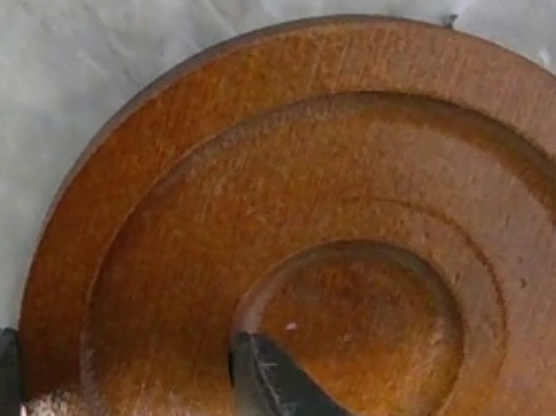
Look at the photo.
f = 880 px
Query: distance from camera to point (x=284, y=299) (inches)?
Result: 5.9 inches
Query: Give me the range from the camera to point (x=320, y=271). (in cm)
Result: 14.8 centimetres
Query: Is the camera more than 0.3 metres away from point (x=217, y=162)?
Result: no
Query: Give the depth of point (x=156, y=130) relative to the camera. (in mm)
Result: 138 millimetres
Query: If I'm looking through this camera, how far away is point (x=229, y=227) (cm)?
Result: 14.3 centimetres
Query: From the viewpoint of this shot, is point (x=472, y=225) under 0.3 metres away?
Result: yes
